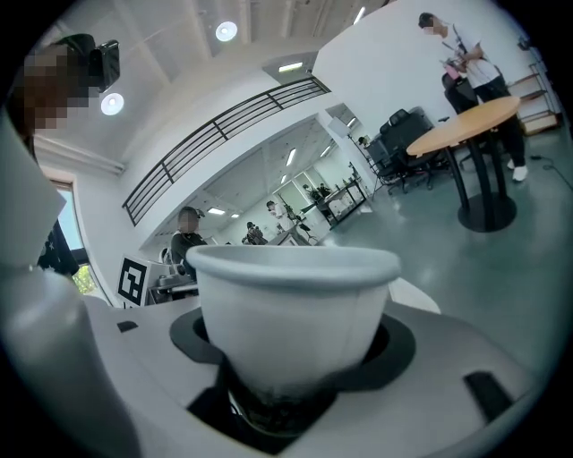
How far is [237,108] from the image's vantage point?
8.036 feet

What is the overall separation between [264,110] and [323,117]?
1393mm

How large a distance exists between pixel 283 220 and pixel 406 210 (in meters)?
2.350

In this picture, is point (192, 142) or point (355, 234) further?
point (192, 142)

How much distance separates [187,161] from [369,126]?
4270 millimetres

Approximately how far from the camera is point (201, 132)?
93.17 inches

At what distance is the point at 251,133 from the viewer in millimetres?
2396

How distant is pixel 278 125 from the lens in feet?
8.116

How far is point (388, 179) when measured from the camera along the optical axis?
94.48 inches

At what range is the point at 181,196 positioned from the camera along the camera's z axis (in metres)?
2.292

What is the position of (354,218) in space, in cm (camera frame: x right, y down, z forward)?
(130.7, -17.3, 246.2)

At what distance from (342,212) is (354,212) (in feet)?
1.361

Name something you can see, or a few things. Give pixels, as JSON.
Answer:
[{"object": "cup", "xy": [291, 300]}]

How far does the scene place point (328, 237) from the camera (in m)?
2.634

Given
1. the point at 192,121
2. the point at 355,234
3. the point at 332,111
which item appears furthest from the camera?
the point at 332,111

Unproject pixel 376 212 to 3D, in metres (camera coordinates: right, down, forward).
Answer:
(1.484, -0.253, 2.018)

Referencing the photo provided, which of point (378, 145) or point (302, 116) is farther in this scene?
point (302, 116)

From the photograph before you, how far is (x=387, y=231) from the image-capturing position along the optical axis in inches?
56.58
